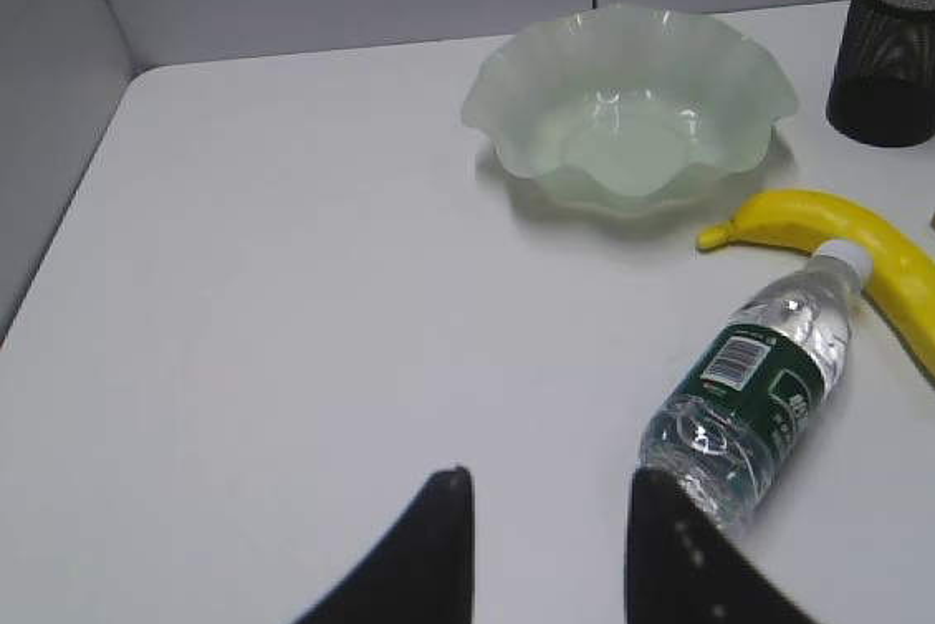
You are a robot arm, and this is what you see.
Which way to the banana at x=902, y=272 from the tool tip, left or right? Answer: Right
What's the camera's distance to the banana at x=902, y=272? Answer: 0.439 m
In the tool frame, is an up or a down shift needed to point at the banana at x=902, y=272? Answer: Down
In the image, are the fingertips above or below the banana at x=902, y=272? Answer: Below
